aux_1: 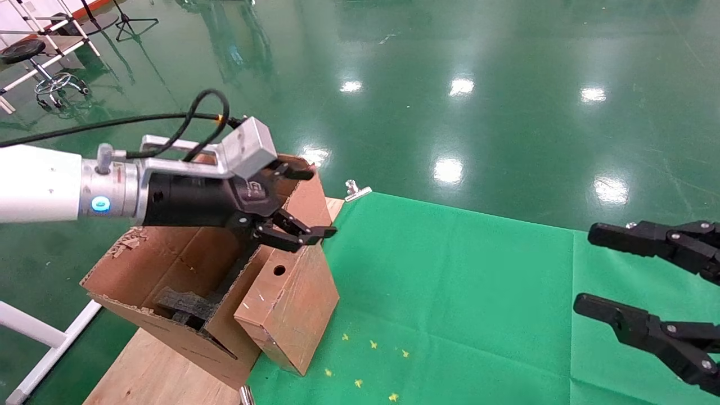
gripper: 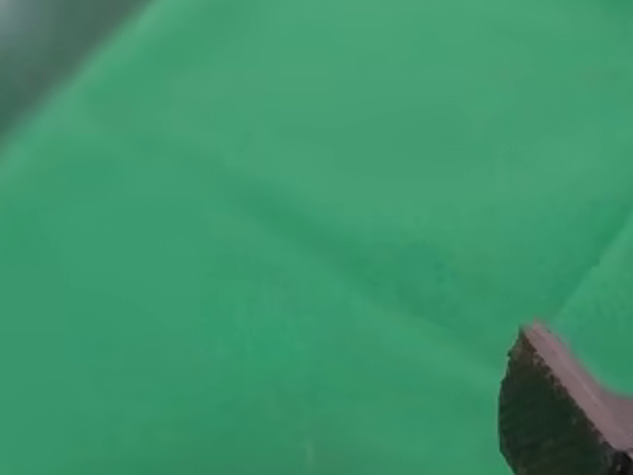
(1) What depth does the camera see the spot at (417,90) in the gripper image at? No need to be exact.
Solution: 48 centimeters
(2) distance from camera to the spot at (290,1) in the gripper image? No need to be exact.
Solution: 50 centimeters
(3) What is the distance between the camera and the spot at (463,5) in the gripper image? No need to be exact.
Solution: 51 centimeters
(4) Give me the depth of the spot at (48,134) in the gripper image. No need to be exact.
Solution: 46 centimeters
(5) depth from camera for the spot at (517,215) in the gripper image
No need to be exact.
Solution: 46 centimeters
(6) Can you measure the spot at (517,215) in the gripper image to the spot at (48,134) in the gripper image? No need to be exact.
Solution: 24 centimeters
